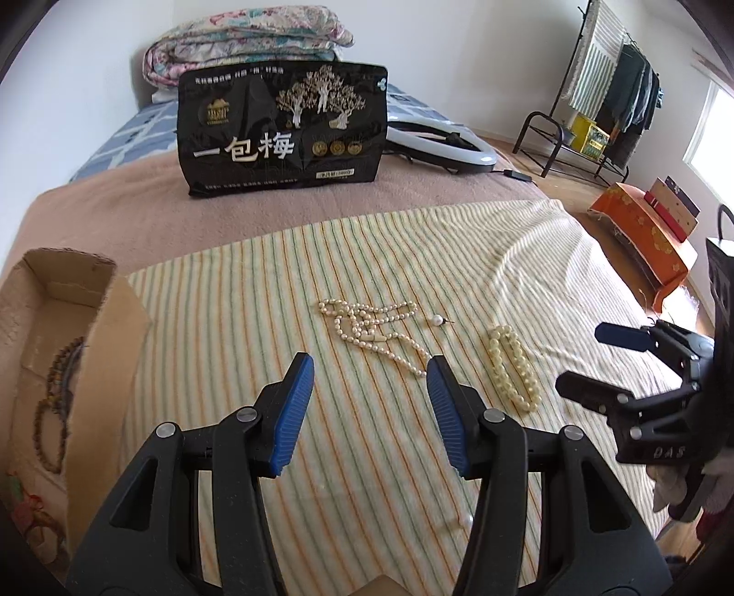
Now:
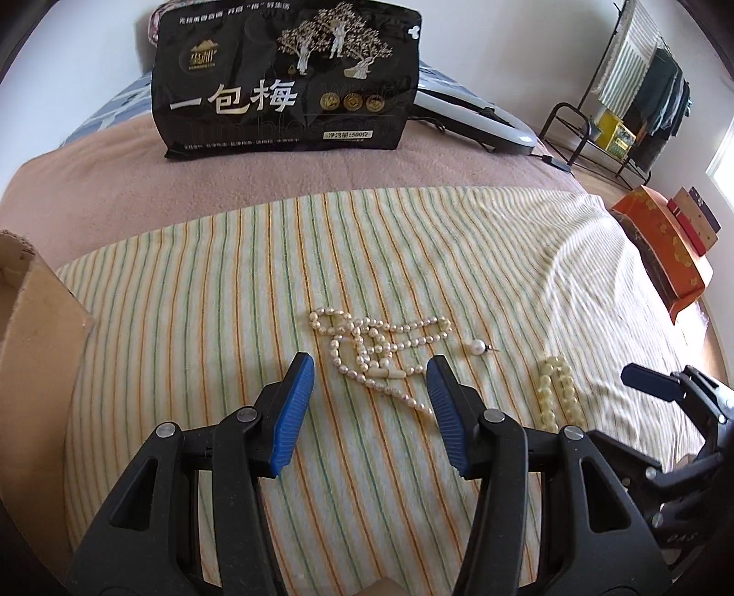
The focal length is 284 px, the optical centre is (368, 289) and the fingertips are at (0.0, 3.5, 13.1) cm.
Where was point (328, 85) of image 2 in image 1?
[317, 135]
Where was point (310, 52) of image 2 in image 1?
[302, 108]
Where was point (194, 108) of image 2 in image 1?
[214, 156]
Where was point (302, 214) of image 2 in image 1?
[307, 238]
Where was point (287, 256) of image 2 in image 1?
[299, 267]
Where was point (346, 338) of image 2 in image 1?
[345, 318]
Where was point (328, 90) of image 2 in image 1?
[317, 139]
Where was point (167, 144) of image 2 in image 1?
[189, 184]
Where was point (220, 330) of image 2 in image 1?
[258, 319]
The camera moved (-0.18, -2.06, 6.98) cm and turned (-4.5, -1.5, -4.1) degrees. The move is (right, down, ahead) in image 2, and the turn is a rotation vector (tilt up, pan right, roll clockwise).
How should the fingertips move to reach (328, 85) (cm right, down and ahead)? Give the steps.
Match in image 1: (317, 135)
Lens distortion: too large to triangulate
Estimated depth ≈ 19.3 cm
Right of the camera ≈ -3.4 cm
Down from the camera ≈ -17.4 cm
From the fingertips = (right, down, depth) - fingertips = (-3.4, -17.4, 19.3) - (0.0, 3.5, 13.1) = (-3.4, -20.9, 6.2) cm
Between the fingers? no
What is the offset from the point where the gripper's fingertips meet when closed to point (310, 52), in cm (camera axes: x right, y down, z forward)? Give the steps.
Match in image 1: (302, 108)
Lens distortion: too large to triangulate
Estimated depth ≈ 17.0 cm
Right of the camera ≈ -4.8 cm
Down from the camera ≈ -19.8 cm
From the fingertips = (right, down, depth) - fingertips = (-4.8, -19.8, 17.0) - (0.0, 3.5, 13.1) = (-4.8, -23.3, 3.9) cm
Between the fingers? no
